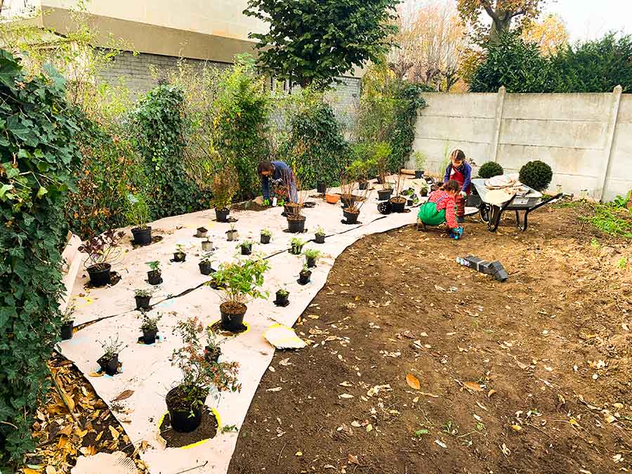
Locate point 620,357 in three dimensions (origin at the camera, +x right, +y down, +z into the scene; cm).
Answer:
(256, 101, 344)

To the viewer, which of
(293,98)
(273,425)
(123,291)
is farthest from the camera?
(293,98)

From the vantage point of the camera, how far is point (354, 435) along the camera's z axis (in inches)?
102

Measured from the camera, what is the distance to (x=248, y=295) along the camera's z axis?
13.7 ft

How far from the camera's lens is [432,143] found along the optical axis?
1099cm

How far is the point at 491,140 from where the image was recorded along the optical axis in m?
9.73

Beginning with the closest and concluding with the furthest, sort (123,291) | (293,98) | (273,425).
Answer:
(273,425), (123,291), (293,98)

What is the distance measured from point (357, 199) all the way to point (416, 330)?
4.13 metres

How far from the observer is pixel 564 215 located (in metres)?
7.55

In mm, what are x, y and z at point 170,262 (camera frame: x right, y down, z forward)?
(-1751, 314, 4934)

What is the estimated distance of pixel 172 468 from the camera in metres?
2.24

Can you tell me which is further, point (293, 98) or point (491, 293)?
point (293, 98)

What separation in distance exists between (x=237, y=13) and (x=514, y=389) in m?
11.8

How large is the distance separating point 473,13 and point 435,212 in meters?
12.1

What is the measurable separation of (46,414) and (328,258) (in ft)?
11.5

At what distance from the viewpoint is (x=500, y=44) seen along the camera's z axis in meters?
10.8

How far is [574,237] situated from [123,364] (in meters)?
6.31

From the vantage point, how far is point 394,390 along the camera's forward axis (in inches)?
118

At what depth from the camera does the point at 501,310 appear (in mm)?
4258

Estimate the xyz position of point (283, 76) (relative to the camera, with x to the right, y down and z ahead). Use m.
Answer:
(-0.79, -3.91, 9.95)

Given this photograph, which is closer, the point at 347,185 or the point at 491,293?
the point at 491,293

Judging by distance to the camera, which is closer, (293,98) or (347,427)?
(347,427)

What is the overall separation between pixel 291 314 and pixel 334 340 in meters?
0.57
